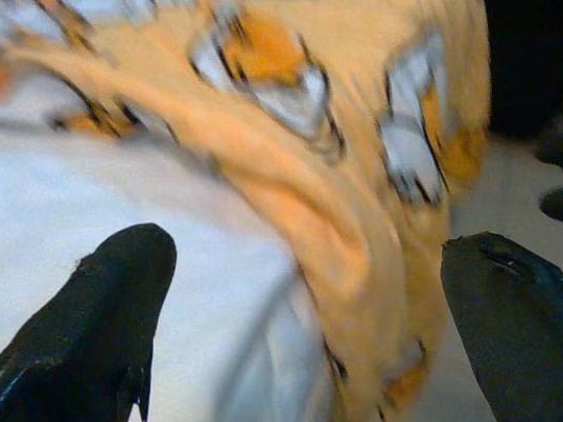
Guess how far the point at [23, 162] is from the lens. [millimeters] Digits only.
342
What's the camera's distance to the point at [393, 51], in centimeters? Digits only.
47
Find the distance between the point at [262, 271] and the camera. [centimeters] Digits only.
29
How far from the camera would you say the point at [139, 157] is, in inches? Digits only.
14
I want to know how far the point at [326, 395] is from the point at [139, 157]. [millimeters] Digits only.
245
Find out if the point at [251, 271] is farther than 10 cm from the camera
Yes
